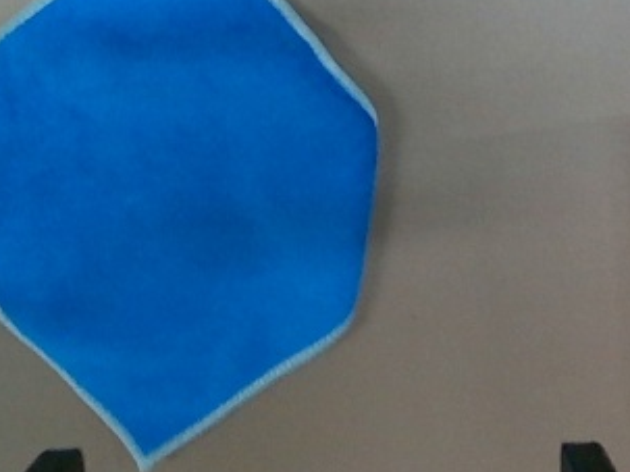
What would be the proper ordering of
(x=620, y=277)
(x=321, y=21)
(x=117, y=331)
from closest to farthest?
(x=321, y=21) < (x=620, y=277) < (x=117, y=331)

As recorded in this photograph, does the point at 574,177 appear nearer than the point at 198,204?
Yes

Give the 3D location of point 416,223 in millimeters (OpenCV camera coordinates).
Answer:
(55, -7, 427)

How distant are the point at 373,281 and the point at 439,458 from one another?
11.7cm

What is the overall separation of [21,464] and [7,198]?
6.59 inches

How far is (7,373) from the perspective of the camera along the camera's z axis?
19.12 inches

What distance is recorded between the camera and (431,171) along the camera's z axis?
0.42 metres

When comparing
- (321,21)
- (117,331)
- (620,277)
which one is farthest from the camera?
(117,331)

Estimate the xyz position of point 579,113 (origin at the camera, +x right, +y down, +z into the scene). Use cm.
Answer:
(13.5, -6.2, 39.7)

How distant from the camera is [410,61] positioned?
39.8 cm

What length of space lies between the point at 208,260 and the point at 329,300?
0.07 metres

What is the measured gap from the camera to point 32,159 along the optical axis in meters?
0.44

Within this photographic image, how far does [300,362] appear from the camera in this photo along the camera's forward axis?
1.514ft

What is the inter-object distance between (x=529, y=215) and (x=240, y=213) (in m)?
0.15

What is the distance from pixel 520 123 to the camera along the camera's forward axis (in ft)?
1.32

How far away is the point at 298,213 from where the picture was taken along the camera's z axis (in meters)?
0.43

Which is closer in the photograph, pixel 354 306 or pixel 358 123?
pixel 358 123

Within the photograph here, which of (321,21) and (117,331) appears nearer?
(321,21)

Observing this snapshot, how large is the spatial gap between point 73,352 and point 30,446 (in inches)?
2.81

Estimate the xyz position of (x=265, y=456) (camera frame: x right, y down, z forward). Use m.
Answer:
(-0.028, 0.128, 0.487)

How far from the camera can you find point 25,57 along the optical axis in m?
0.42

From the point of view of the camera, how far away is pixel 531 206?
417 mm

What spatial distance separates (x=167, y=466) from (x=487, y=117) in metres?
0.28
